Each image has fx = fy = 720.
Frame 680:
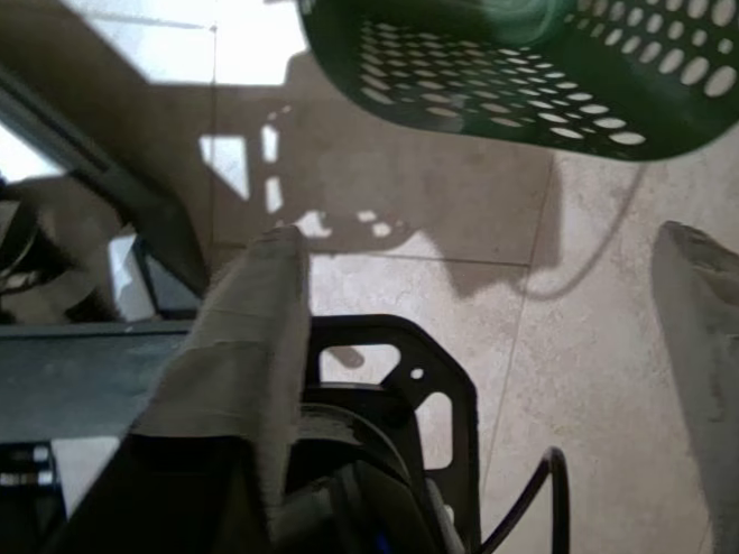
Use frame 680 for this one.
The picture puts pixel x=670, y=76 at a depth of 484 mm.
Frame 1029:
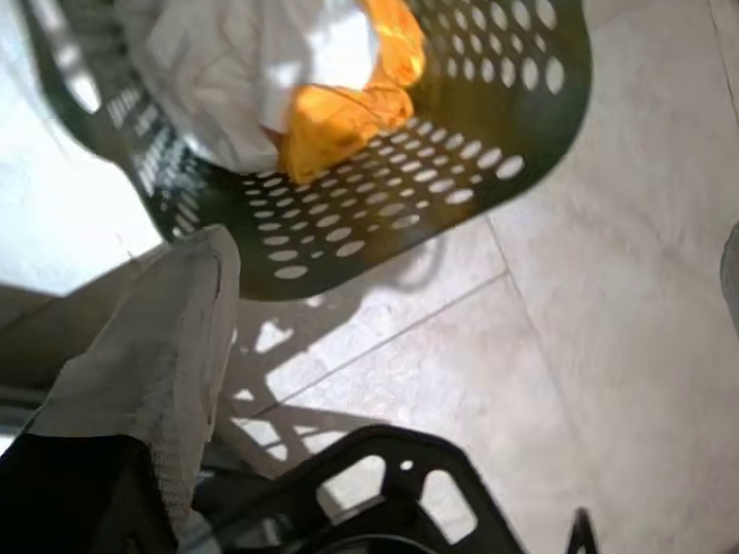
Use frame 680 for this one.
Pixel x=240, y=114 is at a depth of 683 mm.
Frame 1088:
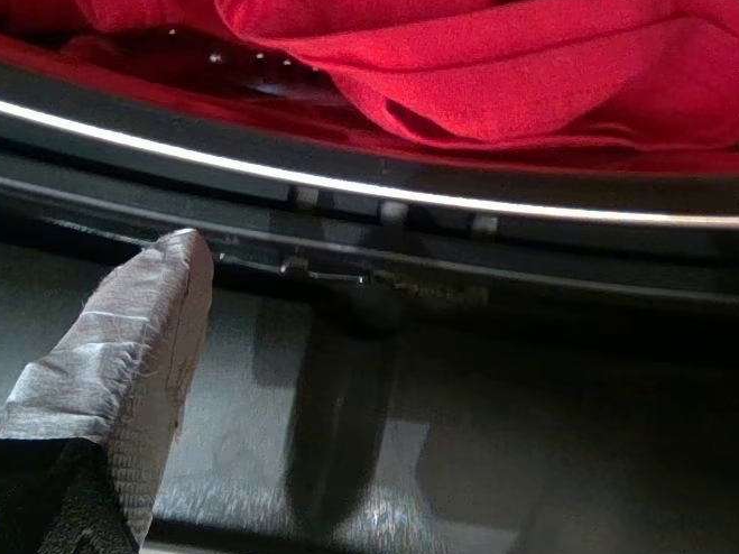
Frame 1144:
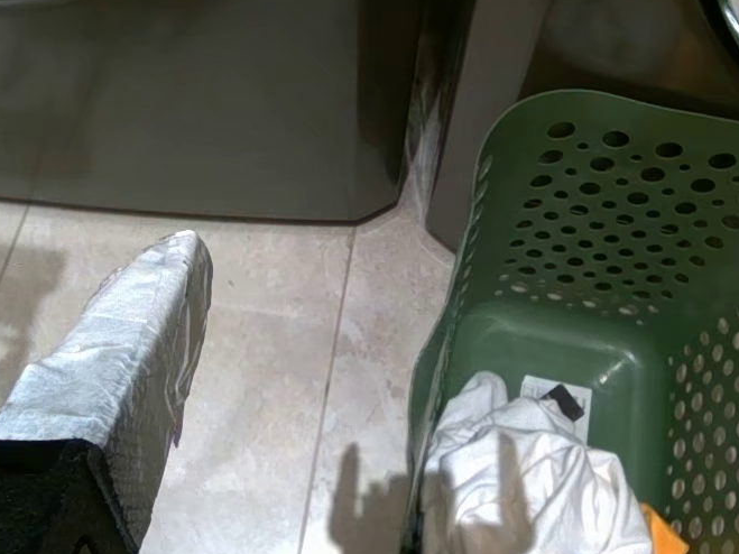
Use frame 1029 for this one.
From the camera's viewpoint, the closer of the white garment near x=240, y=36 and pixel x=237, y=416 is the white garment near x=240, y=36.
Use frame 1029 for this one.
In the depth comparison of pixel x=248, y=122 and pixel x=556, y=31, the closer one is pixel x=556, y=31.
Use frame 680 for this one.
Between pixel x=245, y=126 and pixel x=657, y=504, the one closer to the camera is pixel x=245, y=126.
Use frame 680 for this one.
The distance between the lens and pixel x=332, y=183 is 718 mm.
